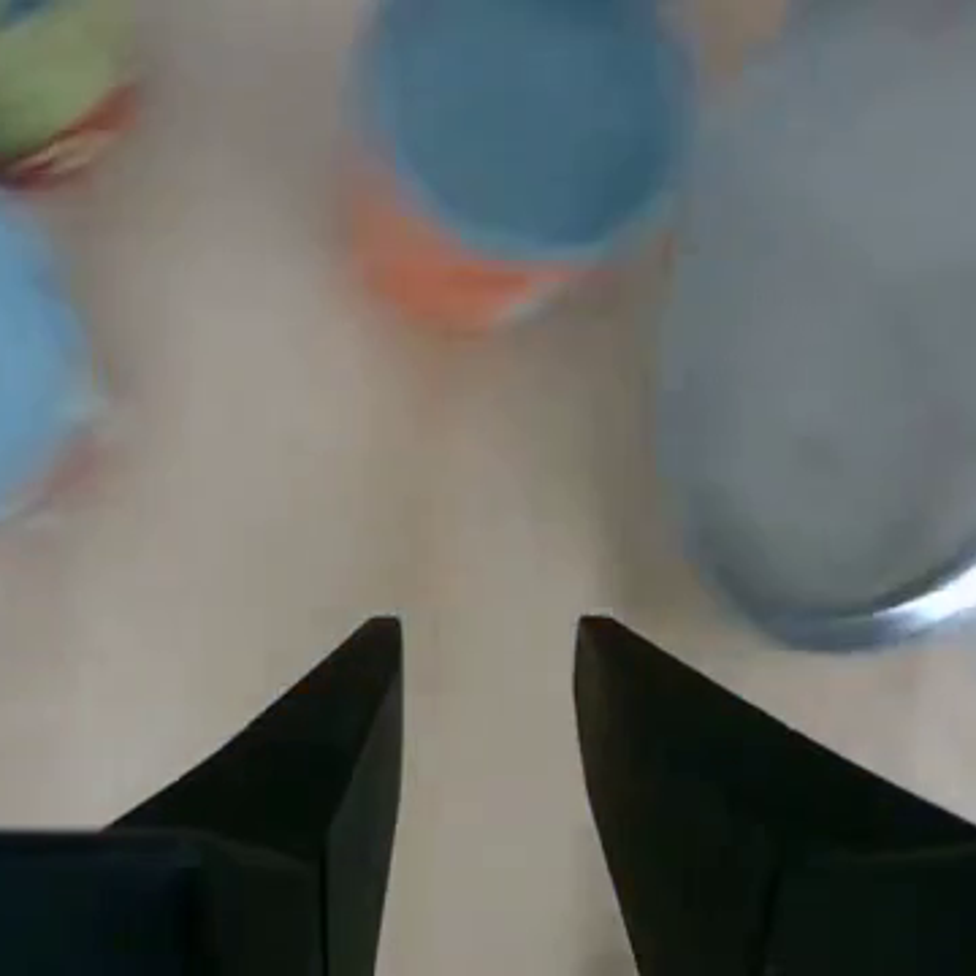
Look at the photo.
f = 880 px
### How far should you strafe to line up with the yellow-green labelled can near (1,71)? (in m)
left by 0.084 meters

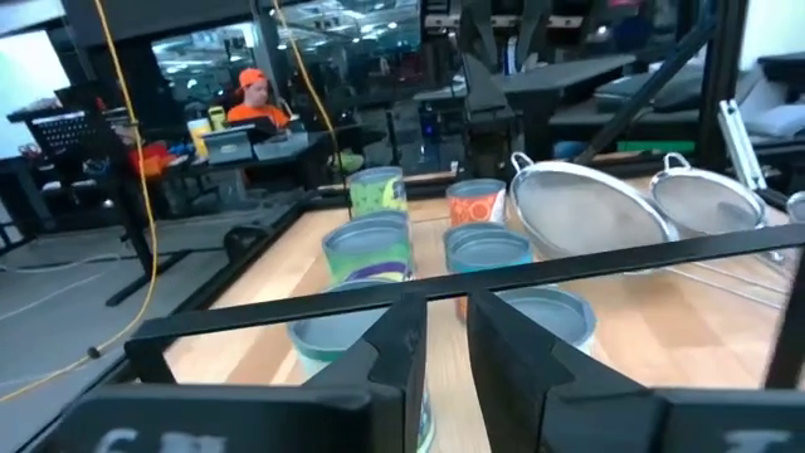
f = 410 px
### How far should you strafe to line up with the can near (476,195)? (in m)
right by 0.061 meters

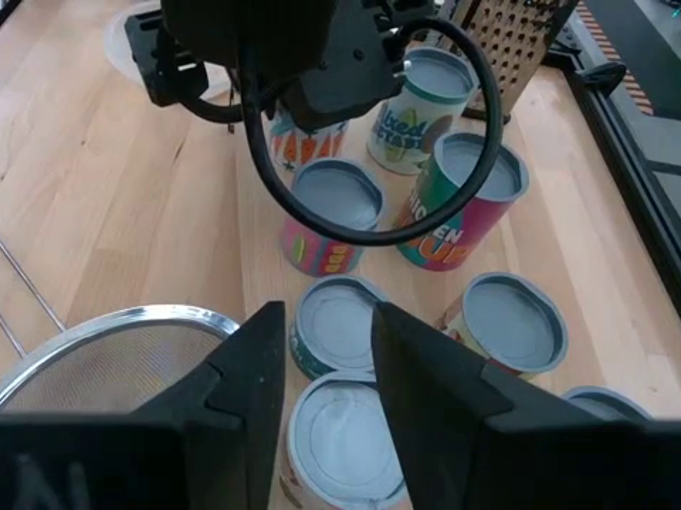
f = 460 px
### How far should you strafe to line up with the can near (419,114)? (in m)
right by 0.095 meters

